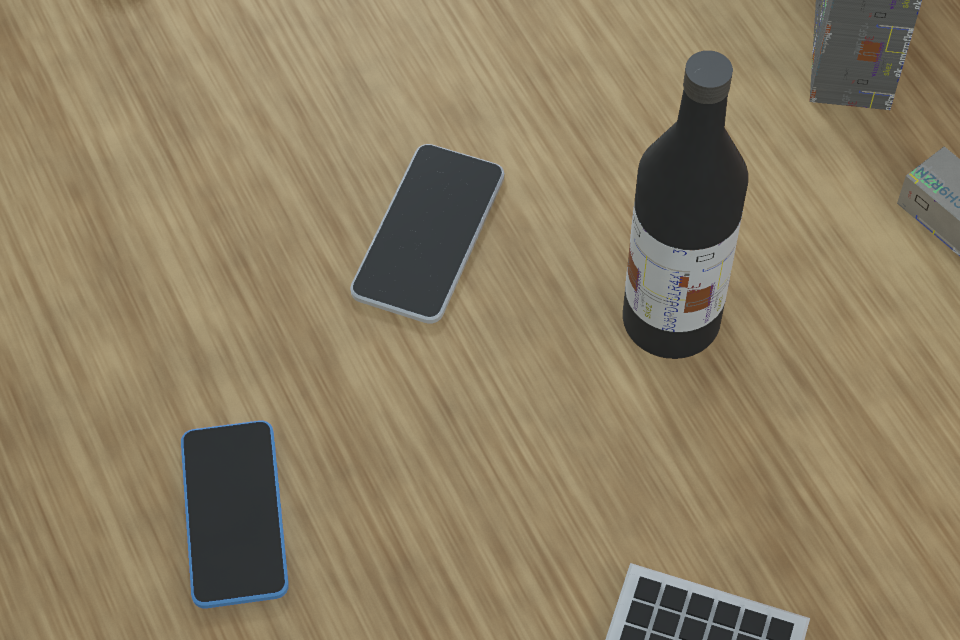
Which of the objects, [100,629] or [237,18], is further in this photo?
[237,18]

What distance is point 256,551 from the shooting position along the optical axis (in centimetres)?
133.3

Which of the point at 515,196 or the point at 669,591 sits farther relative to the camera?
the point at 515,196

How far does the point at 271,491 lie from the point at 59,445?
0.167m

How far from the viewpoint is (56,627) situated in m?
1.313

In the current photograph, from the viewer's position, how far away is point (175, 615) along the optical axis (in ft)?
4.321

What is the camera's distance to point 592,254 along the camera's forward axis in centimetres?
147.1

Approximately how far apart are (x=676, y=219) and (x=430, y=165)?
0.303 meters

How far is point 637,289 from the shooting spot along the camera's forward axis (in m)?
1.369

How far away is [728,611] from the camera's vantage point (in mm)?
1297

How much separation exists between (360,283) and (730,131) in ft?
1.096

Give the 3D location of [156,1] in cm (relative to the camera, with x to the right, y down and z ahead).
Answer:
(-27.8, -27.4, 161.0)

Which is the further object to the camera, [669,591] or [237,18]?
[237,18]

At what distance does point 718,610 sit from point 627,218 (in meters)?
0.344

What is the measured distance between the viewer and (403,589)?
1.326 m

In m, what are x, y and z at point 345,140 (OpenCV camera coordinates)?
(-0.110, -0.147, 1.531)

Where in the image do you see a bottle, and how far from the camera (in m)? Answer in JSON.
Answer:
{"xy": [686, 220], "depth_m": 1.263}

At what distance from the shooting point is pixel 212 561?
1329 millimetres
